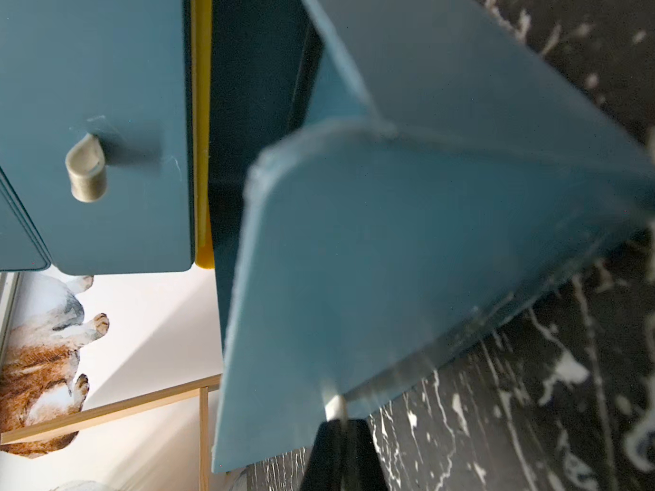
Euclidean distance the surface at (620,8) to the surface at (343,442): 10.8 centimetres
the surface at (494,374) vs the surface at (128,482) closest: The surface at (494,374)
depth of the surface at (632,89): 6.0 centimetres
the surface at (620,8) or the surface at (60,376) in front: The surface at (620,8)
